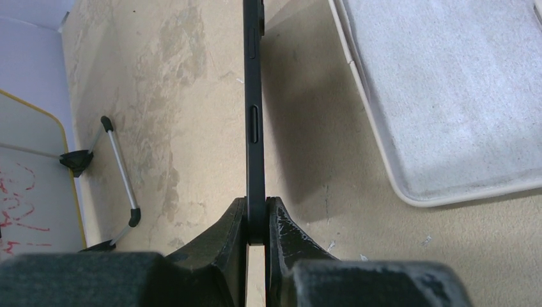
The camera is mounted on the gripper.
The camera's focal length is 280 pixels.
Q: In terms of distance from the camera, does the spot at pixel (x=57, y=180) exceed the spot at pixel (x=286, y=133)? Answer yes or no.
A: Yes.
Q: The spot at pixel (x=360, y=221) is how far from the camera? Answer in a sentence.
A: Seen from the camera, the spot at pixel (x=360, y=221) lies at a depth of 6.3 inches.
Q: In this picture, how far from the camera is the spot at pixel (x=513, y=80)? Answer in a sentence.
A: The camera sees the spot at pixel (x=513, y=80) at a depth of 4.5 inches.
